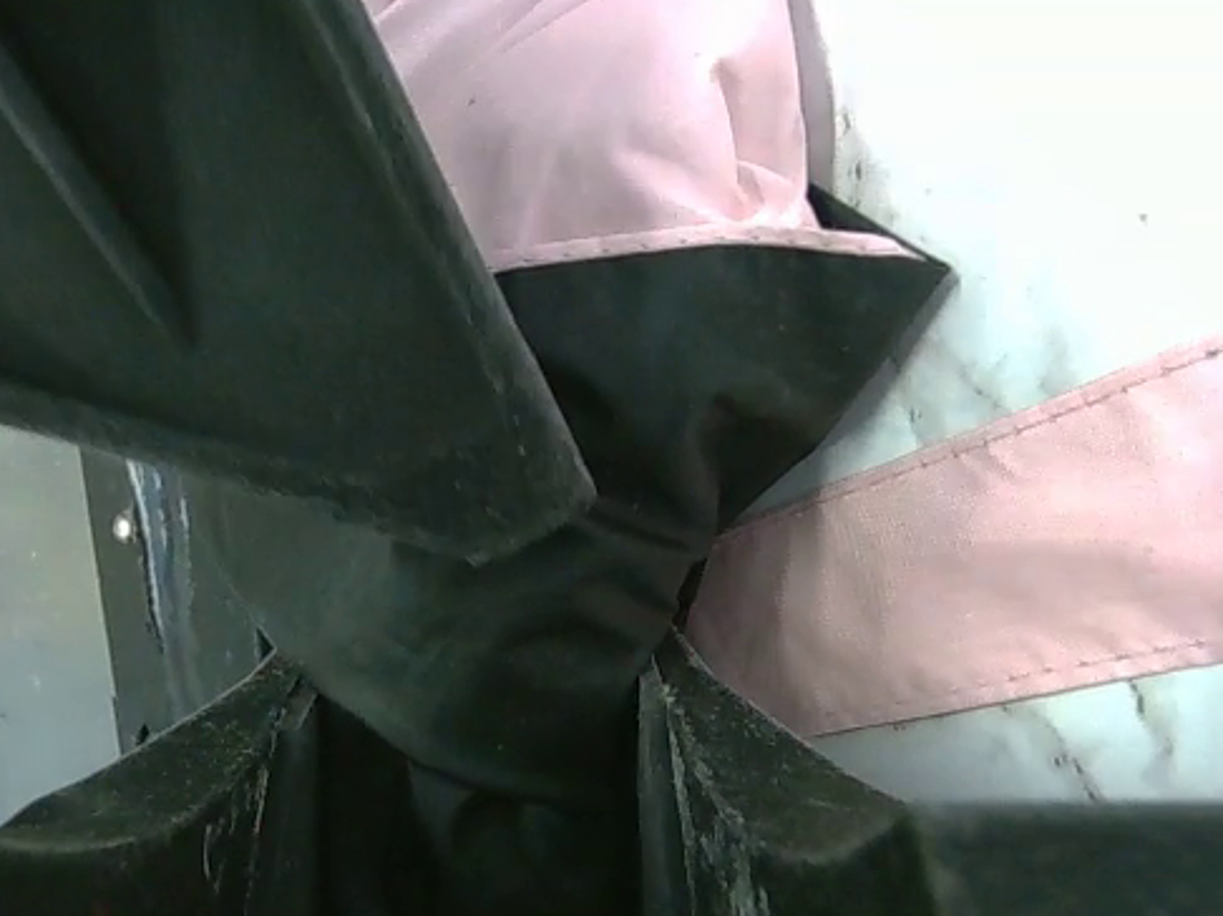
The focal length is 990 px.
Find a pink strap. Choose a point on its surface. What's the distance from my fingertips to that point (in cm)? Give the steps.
Where the fingertips would meet: at (500, 621), depth ≈ 14.9 cm
Pink strap: at (1141, 524), depth ≈ 9.7 cm
Forward = object depth - fingertip depth = 9.7 - 14.9 = -5.2 cm
Right of the fingertips ≈ 6.6 cm
Down from the fingertips ≈ -1.6 cm
Straight-line distance = √(forward² + right² + down²) = √((-5.2)² + 6.6² + (-1.6)²) = 8.6 cm
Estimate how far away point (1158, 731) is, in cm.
9.9
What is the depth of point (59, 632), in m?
0.41
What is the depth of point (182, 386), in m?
0.08
